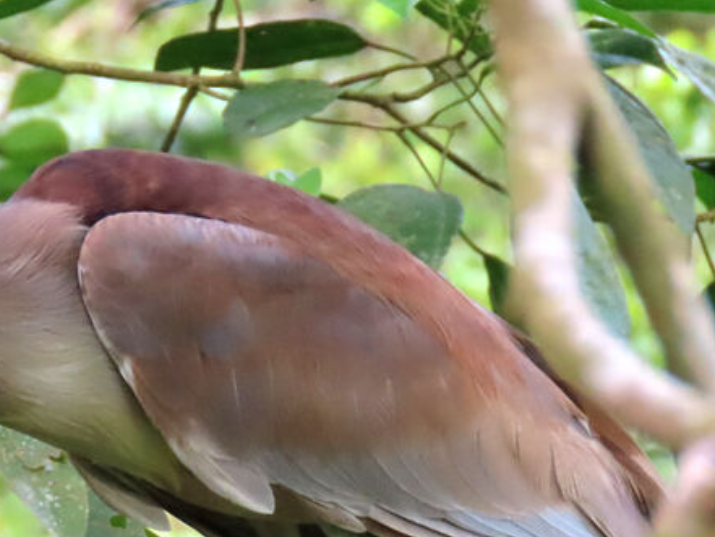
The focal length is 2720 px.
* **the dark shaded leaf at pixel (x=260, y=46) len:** 87 millimetres
